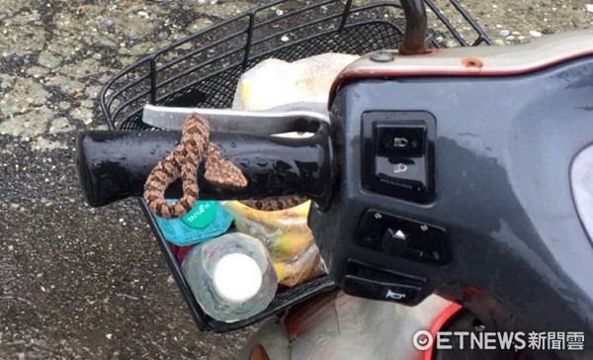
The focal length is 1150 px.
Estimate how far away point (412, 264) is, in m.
0.581
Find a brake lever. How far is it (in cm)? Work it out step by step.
Location: (243, 119)
Edge pixels: (142, 117), (328, 119)
Apparent size = √((328 − 142)² + (119 − 117)²) = 186 px
Physical size ≈ 10.0 cm
Depth = focal length × physical size / apparent size = 1150 × 10.0 / 186 = 61.8 cm
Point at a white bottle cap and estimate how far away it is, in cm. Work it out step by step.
Location: (237, 277)
Edge pixels: (222, 257), (252, 297)
Apparent size = √((252 − 222)² + (297 − 257)²) = 50 px
Physical size ≈ 3.1 cm
Depth = focal length × physical size / apparent size = 1150 × 3.1 / 50 = 71.3 cm
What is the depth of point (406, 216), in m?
0.566
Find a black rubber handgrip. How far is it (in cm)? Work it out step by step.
Location: (248, 152)
Edge pixels: (78, 162), (331, 166)
Apparent size = √((331 − 78)² + (166 − 162)²) = 253 px
Physical size ≈ 12.8 cm
Depth = focal length × physical size / apparent size = 1150 × 12.8 / 253 = 58.2 cm
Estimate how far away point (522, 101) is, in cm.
56.6
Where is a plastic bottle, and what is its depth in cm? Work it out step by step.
Location: (231, 277)
Edge pixels: (187, 256), (273, 296)
Apparent size = √((273 − 187)² + (296 − 256)²) = 95 px
Physical size ≈ 6.1 cm
Depth = focal length × physical size / apparent size = 1150 × 6.1 / 95 = 73.8 cm
